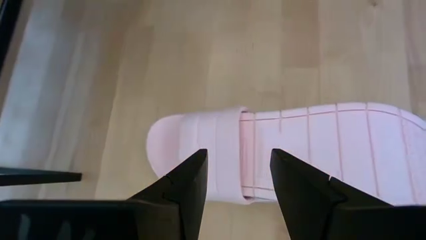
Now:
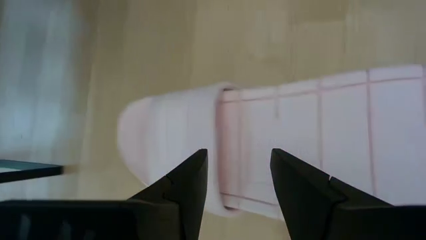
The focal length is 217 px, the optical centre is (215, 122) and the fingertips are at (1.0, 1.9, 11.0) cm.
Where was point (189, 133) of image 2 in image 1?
[217, 142]
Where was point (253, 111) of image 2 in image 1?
[263, 127]
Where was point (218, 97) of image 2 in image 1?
[239, 116]
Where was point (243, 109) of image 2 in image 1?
[256, 125]
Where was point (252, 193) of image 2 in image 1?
[265, 184]
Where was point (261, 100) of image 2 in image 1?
[269, 120]
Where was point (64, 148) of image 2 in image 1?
[83, 157]
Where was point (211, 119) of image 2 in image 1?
[235, 132]
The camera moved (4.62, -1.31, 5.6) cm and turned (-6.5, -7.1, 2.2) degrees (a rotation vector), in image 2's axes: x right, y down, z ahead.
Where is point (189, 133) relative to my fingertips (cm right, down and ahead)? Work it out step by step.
Same point in image 1: (217, 142)
Lens distortion: small
Without the rotation = (217, 142) rotated by (6.5, 7.1, -2.2) degrees = (244, 117)
Disparity in x = 244 - 189 = 55 px
Pixels from centre = 244 - 215 = 29 px
Depth = (focal length * move right - pixels from centre * move ahead) / disparity = (217 * 4.62 - 29 * 5.6) / 55 = (1002.54 - 162.4) / 55 = 840.14 / 55 = 15.3 cm
Right of the camera = (x - centre x) * depth / focal length = (189 - 215) * 15.3 / 217 = -1.8 cm
Down from the camera = (y - centre y) * depth / focal length = (133 - 122) * 15.3 / 217 = 0.8 cm
From the fingertips = (right, down, depth) - fingertips = (-1.8, 0.8, 15.3) - (1.0, 1.9, 11.0) = (-2.8, -1.1, 4.3) cm
Between the fingers? no
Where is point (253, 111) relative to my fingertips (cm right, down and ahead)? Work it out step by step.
Same point in image 1: (263, 127)
Lens distortion: small
Without the rotation = (263, 127) rotated by (6.5, 7.1, -2.2) degrees = (292, 100)
Disparity in x = 292 - 253 = 39 px
Pixels from centre = 292 - 215 = 77 px
Depth = (focal length * move right - pixels from centre * move ahead) / disparity = (217 * 4.62 - 77 * 5.6) / 39 = (1002.54 - 431.2) / 39 = 571.34 / 39 = 14.6 cm
Right of the camera = (x - centre x) * depth / focal length = (253 - 215) * 14.6 / 217 = 2.6 cm
Down from the camera = (y - centre y) * depth / focal length = (111 - 122) * 14.6 / 217 = -0.7 cm
From the fingertips = (right, down, depth) - fingertips = (2.6, -0.7, 14.6) - (1.0, 1.9, 11.0) = (1.6, -2.6, 3.6) cm
Between the fingers? no
